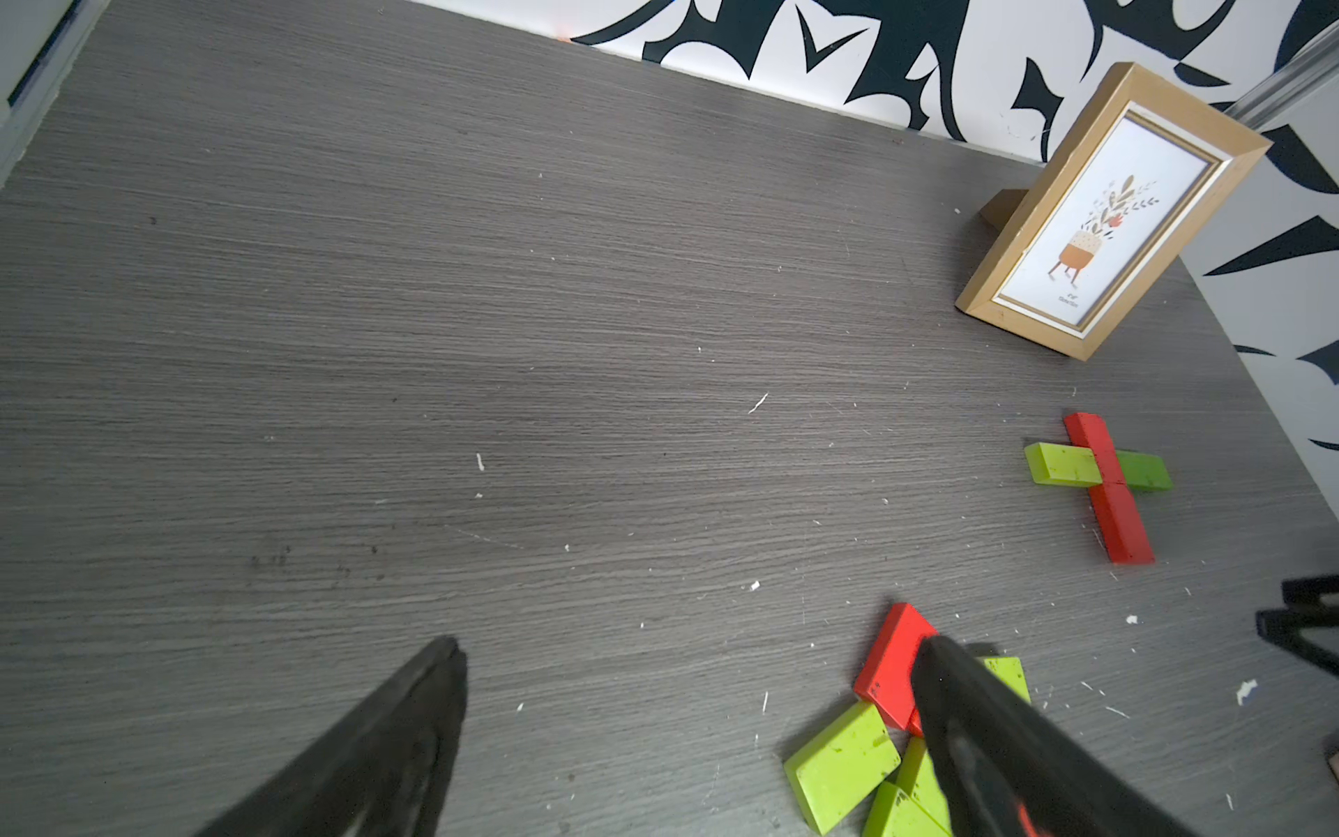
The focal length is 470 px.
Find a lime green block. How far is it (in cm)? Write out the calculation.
Position in the image: (848, 759)
Opposite edges: (799, 803), (886, 729)
Apparent size = sqrt((886 - 799)^2 + (803 - 729)^2) = 114 px
Real size ≈ 6.2 cm
Distance = focal length * real size / apparent size = 470 * 6.2 / 114 = 25.6 cm
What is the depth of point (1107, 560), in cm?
37.7
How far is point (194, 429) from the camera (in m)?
0.234
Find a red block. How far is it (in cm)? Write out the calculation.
Position in the image: (886, 675)
Opposite edges: (879, 711), (915, 610)
Apparent size = sqrt((915 - 879)^2 + (711 - 610)^2) = 107 px
Real size ≈ 6.0 cm
Distance = focal length * real size / apparent size = 470 * 6.0 / 107 = 26.4 cm
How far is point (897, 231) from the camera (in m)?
0.469
